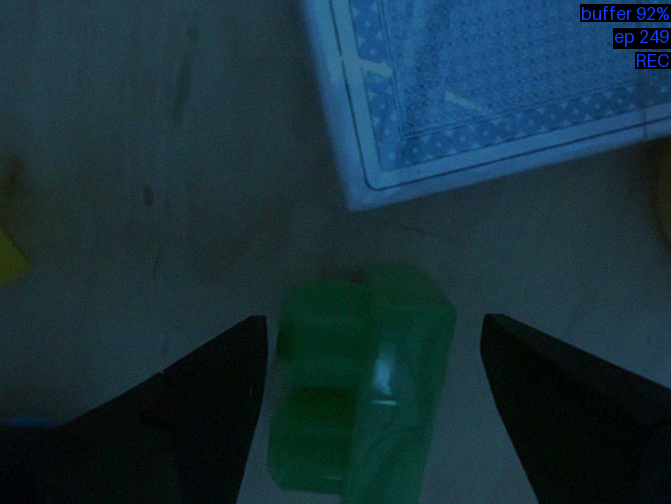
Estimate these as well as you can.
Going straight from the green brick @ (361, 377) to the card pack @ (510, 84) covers 74 millimetres.
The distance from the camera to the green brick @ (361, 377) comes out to 101 millimetres.
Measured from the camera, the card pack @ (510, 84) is 102 millimetres away.
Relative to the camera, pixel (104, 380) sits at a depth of 125 millimetres.
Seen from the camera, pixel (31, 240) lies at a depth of 112 millimetres.
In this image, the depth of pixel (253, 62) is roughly 109 millimetres.
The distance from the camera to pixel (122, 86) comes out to 106 millimetres.
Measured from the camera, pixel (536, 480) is 83 millimetres away.
